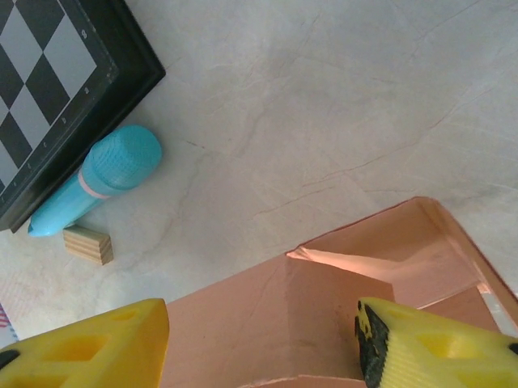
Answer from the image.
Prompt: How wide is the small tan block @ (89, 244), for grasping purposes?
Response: 3.1 cm

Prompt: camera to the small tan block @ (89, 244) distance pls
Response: 32.9 cm

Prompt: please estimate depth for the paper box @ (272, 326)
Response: 9.3 cm

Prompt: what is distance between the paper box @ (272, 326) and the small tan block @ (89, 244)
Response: 29.5 cm

